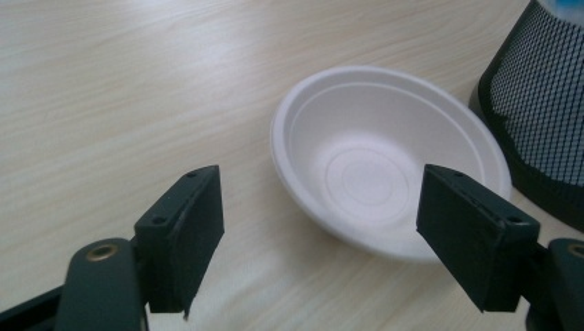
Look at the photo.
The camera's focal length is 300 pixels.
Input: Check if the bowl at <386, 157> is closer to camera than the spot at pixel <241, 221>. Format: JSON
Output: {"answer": false}
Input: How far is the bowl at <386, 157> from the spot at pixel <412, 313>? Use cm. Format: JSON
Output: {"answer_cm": 10.7}
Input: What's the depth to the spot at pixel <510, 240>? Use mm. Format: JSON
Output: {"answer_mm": 67}
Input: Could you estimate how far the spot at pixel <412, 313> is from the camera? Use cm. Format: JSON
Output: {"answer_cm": 16.5}
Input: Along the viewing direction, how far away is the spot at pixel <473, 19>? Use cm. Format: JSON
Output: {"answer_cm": 36.7}
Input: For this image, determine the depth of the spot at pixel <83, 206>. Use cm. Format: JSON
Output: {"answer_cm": 17.9}
